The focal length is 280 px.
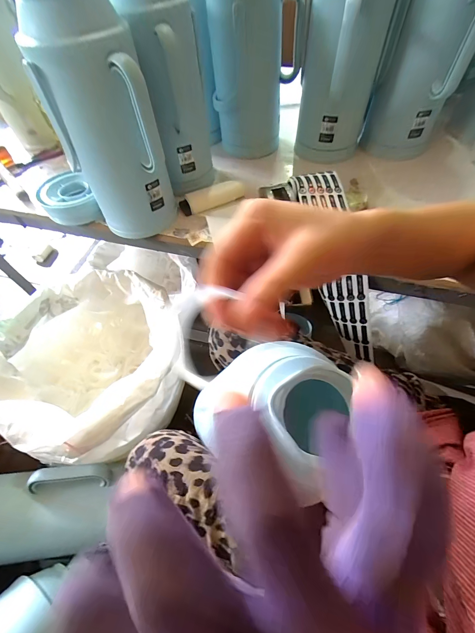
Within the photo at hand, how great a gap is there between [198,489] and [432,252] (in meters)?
0.39

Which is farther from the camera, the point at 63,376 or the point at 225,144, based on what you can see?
the point at 225,144

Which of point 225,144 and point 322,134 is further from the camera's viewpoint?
point 225,144

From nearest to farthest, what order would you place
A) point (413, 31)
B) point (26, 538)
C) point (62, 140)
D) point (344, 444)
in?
1. point (344, 444)
2. point (62, 140)
3. point (26, 538)
4. point (413, 31)

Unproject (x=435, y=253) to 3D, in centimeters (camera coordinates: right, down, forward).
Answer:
(19.7, -6.3, 27.5)

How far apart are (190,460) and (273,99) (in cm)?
79.9

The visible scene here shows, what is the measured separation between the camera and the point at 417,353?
755mm

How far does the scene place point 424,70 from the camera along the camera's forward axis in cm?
66.2

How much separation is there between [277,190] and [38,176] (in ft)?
2.12

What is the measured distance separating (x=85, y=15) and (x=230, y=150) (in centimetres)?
43.2

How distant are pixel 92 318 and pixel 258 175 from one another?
0.56m

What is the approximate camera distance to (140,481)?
0.37 m

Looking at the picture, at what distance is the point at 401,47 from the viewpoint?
57.6 cm

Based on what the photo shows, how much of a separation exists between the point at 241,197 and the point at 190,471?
0.55 metres

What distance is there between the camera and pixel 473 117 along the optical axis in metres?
0.74

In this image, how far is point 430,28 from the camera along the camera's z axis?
1.914 feet

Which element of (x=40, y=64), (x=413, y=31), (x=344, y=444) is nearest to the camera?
(x=344, y=444)

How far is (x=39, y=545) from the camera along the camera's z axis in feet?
1.63

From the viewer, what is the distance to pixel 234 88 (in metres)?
0.64

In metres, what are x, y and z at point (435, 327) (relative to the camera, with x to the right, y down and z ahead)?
(0.489, 0.026, 0.682)

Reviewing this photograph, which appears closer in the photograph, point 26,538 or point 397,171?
point 26,538

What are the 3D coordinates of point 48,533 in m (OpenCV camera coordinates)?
(-0.341, 0.393, 0.499)

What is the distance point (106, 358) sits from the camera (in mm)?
647
